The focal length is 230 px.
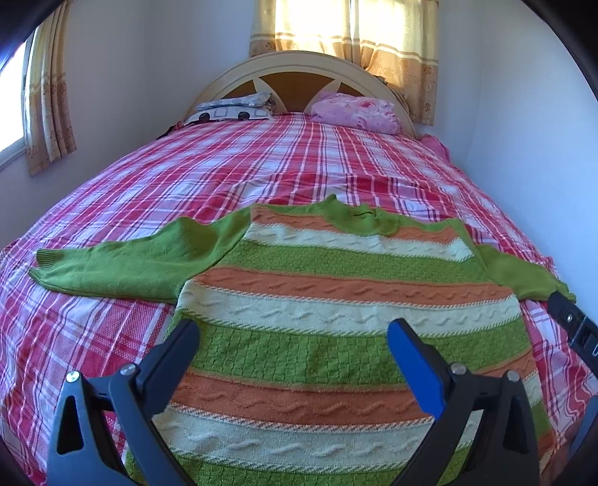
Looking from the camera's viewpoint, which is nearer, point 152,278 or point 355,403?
point 355,403

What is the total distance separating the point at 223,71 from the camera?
134.5cm

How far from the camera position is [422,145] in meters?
1.128

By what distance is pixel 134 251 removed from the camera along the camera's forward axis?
0.910 feet

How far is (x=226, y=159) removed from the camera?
1.954ft

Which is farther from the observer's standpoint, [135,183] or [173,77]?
[173,77]

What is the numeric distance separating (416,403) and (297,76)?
1.870 metres

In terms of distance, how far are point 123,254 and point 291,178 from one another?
36.3 centimetres

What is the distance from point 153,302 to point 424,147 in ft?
4.792

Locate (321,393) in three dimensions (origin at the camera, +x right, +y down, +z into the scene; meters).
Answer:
(0.022, 0.106, 0.150)

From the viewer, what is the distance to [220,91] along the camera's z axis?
1.432 metres

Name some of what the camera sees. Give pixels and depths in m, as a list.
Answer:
- headboard (299, 71): 1.291 m

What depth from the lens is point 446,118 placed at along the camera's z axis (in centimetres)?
135.7

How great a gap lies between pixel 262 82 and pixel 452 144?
5.572 feet

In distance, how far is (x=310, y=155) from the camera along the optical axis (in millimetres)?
633

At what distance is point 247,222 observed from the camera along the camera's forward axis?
1.066 ft

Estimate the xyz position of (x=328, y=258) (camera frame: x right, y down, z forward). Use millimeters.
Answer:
(43, 6, 269)

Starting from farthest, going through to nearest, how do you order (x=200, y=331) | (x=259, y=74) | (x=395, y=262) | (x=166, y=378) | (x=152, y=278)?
(x=259, y=74), (x=395, y=262), (x=152, y=278), (x=200, y=331), (x=166, y=378)
